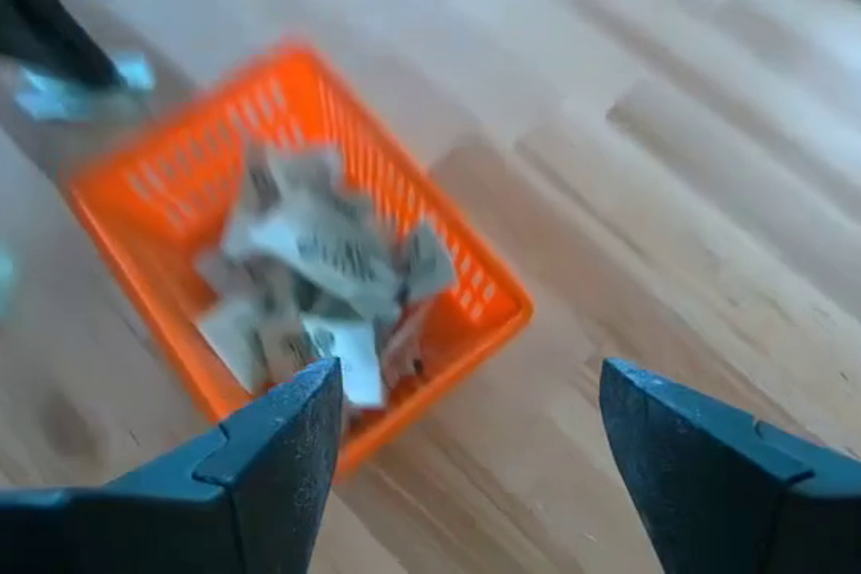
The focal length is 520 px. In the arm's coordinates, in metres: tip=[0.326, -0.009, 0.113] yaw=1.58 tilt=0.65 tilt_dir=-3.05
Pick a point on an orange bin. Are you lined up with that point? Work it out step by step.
Orange bin: at (453, 279)
Going straight down, the gripper lands at: (469, 411)
Error right in the picture ~ -0.006 m
Error up in the picture ~ 0.050 m
Picture right, in the arm's axes = (cos(yaw), sin(yaw)) = (cos(1.58), sin(1.58)) = (-0.009, 1.000)
Picture up, in the arm's axes = (-sin(yaw), cos(yaw)) = (-1.000, -0.009)
Move = error right * picture right + error up * picture up = -0.006 * (-0.009, 1.000) + 0.050 * (-1.000, -0.009) = (-0.050, -0.006) m
Goal = tip + move = (0.326, -0.009) + (-0.050, -0.006) = (0.276, -0.015) m
Length of the move = sqrt((-0.050)**2 + (-0.006)**2) = 0.050 m
Lined up (within 0.02 m)? 0.050 >= 0.02, so no
